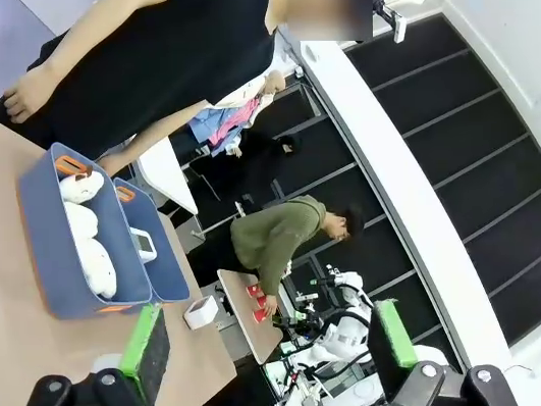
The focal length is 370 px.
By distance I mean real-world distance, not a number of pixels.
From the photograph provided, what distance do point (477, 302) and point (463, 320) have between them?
0.250 m

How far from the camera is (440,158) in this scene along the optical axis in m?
3.799

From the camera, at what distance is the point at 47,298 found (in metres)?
0.460

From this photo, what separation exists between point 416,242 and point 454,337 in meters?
1.150

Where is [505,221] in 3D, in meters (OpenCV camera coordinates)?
(2.623, 0.198, 3.542)

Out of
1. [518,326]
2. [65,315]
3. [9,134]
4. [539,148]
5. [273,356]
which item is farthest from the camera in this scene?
[539,148]

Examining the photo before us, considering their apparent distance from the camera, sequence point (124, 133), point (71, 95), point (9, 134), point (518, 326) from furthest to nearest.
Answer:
point (518, 326)
point (124, 133)
point (71, 95)
point (9, 134)

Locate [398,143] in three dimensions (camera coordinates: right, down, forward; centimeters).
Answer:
(140.5, -65.7, 385.6)

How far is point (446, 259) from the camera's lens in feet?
11.640

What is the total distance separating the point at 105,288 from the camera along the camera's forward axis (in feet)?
1.889

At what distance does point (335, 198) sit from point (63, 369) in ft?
12.196

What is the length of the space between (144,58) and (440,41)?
452.3 centimetres

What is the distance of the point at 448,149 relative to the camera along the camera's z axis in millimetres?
3804

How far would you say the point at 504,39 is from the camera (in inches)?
128.85

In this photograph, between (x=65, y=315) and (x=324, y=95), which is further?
(x=324, y=95)

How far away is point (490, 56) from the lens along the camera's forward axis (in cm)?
369.7

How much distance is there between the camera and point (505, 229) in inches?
138.93

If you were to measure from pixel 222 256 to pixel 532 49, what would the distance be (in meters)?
3.649

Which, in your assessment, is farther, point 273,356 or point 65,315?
point 273,356

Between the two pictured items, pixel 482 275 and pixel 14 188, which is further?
pixel 482 275

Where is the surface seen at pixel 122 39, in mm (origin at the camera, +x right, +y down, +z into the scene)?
(-303, -338, 669)

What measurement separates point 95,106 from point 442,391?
81.7cm

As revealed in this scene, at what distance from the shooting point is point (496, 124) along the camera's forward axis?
3.765 metres
